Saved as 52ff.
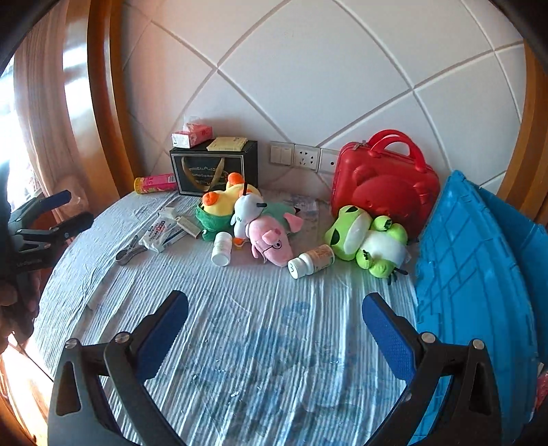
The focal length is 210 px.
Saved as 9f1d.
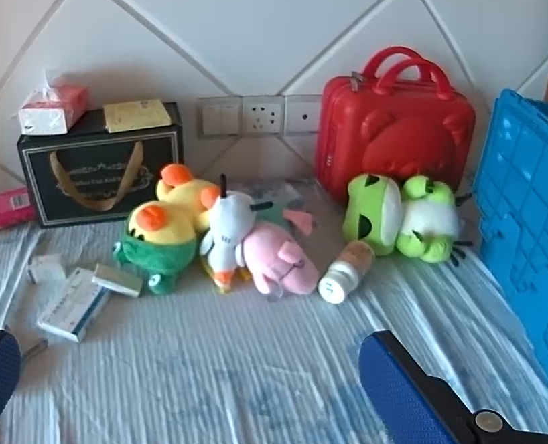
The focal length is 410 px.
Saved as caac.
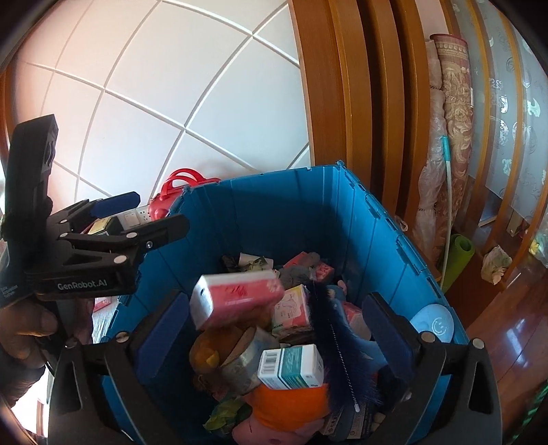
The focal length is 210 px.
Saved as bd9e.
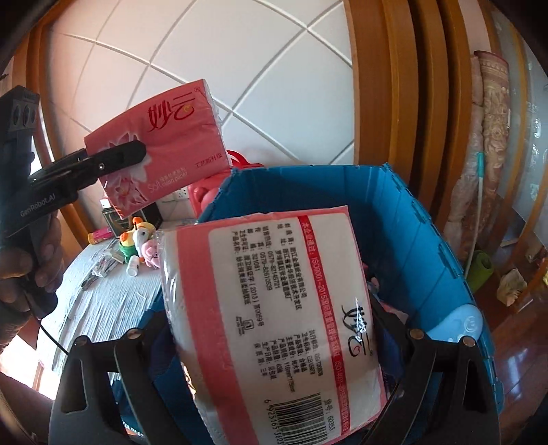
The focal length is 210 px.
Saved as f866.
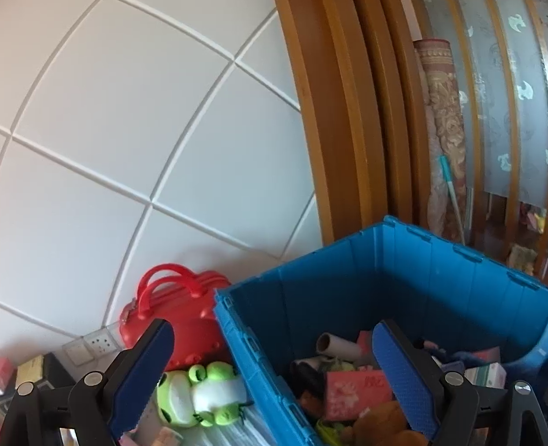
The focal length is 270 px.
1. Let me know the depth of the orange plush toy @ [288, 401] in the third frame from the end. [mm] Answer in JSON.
{"answer_mm": 184}
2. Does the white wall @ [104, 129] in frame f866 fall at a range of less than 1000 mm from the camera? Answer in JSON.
{"answer": true}
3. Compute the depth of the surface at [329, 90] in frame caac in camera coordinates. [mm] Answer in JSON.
{"answer_mm": 531}
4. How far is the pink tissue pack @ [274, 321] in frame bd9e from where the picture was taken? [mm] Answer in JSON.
{"answer_mm": 75}
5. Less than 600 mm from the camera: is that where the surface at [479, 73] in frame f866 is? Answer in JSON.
{"answer": false}
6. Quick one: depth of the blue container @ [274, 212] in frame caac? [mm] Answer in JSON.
{"answer_mm": 555}
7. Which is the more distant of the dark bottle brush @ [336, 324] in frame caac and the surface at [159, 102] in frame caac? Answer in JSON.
{"answer": "surface at [159, 102] in frame caac"}
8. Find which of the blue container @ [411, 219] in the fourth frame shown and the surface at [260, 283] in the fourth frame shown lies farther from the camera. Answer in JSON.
{"answer": "blue container @ [411, 219] in the fourth frame shown"}
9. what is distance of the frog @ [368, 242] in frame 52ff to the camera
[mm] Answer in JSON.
{"answer_mm": 466}
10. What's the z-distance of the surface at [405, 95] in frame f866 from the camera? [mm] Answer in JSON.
{"answer_mm": 772}
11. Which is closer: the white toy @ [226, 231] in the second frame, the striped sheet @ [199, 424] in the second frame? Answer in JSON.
{"answer": "striped sheet"}
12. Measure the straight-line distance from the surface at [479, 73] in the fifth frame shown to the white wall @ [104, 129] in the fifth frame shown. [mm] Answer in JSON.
{"answer_mm": 1493}
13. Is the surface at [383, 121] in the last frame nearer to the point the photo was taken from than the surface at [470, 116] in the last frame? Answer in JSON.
{"answer": true}
